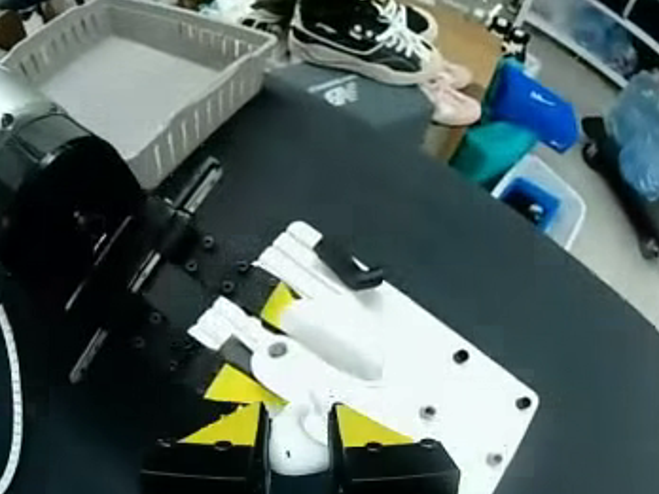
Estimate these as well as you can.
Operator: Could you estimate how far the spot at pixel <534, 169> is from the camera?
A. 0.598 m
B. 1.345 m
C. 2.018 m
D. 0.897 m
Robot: B
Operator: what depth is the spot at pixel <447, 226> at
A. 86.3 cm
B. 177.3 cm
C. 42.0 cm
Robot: C
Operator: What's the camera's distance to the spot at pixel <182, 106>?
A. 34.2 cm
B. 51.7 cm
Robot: A
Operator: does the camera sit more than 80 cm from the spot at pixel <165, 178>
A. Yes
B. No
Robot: B
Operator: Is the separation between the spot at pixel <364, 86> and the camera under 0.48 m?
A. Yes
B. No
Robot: B
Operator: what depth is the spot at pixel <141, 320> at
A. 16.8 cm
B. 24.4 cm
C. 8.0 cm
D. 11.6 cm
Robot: A
